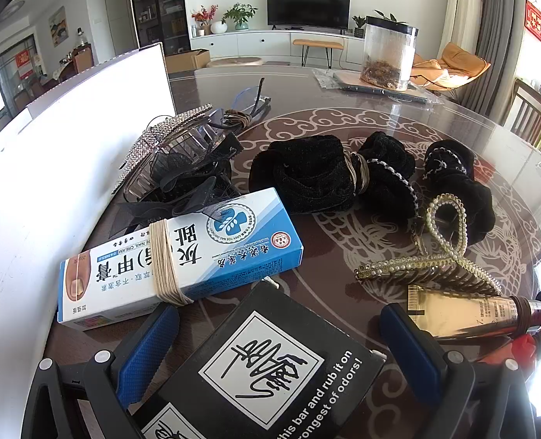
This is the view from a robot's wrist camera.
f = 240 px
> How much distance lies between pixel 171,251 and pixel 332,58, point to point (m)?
2.645
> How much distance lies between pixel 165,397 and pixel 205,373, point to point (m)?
0.020
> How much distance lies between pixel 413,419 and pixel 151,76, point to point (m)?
0.316
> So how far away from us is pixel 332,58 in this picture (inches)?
79.4
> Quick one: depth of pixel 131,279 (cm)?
10.5
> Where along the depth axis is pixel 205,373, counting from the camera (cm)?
7.4
